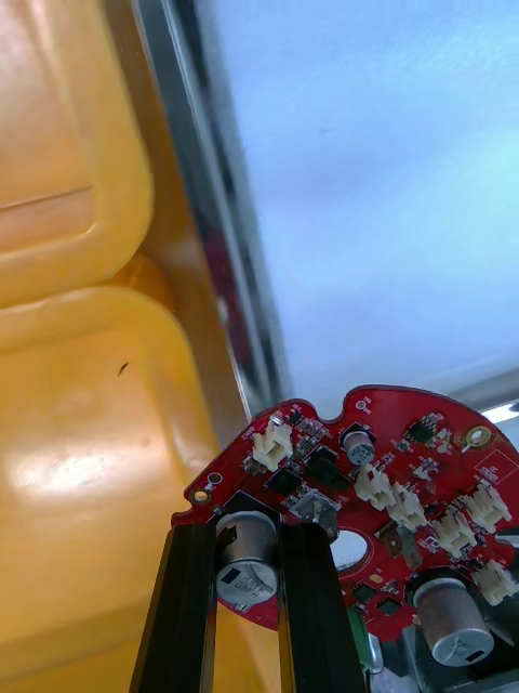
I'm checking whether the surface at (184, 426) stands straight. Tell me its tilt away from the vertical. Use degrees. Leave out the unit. 56
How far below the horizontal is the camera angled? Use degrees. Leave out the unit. 60
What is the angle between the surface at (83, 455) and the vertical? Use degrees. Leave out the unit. 89
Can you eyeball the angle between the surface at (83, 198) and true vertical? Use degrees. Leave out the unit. 69
